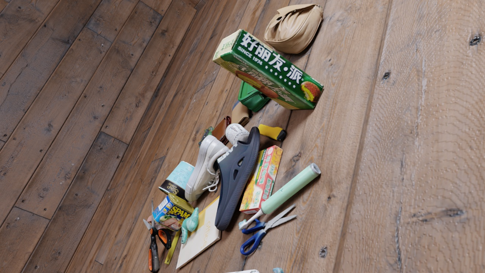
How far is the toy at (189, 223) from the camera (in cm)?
99.3
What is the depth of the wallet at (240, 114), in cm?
111.5
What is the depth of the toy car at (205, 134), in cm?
126.3
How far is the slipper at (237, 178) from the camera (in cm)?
84.8
